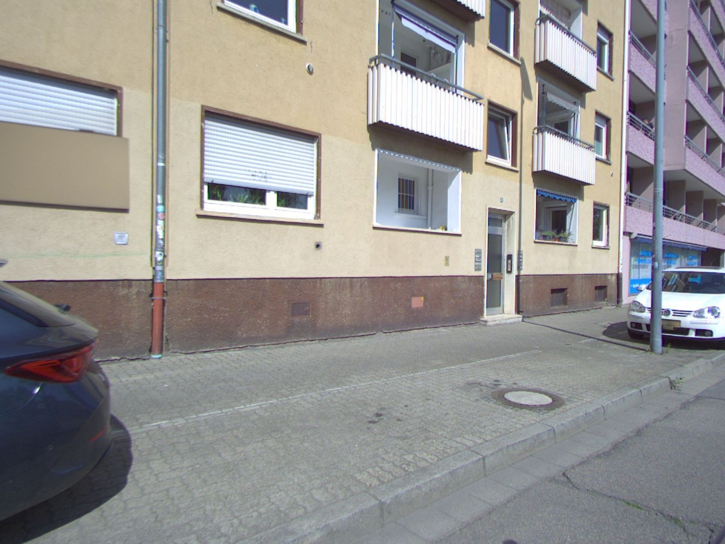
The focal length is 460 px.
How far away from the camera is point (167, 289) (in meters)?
6.25

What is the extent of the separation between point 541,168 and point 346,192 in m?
6.38

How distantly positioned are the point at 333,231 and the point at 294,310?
1.43m

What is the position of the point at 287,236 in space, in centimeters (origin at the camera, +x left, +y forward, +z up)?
(116, 731, 54)

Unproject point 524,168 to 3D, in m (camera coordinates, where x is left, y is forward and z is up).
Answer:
(-4.16, 11.66, 2.55)

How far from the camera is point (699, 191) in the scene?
25274 millimetres

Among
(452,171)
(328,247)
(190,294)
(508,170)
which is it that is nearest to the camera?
(190,294)

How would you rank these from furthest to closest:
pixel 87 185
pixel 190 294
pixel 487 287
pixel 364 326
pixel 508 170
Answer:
pixel 487 287, pixel 508 170, pixel 364 326, pixel 190 294, pixel 87 185

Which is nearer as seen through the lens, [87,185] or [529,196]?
[87,185]

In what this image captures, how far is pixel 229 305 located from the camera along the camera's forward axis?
6737 millimetres

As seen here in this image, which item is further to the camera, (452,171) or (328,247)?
(452,171)

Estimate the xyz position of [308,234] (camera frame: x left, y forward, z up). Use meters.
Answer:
(0.87, 7.55, 0.59)

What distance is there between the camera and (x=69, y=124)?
5.58 meters

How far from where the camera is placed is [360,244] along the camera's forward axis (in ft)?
27.1

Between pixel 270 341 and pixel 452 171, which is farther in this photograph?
pixel 452 171

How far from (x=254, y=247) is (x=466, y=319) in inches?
209

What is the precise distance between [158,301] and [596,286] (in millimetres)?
13160

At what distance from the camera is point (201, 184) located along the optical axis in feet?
21.1

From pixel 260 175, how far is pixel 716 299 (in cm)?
826

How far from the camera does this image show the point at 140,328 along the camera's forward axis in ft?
19.8

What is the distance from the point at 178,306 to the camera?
20.6 feet

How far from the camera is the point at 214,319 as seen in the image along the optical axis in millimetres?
6599

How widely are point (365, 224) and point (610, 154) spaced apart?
1114 centimetres
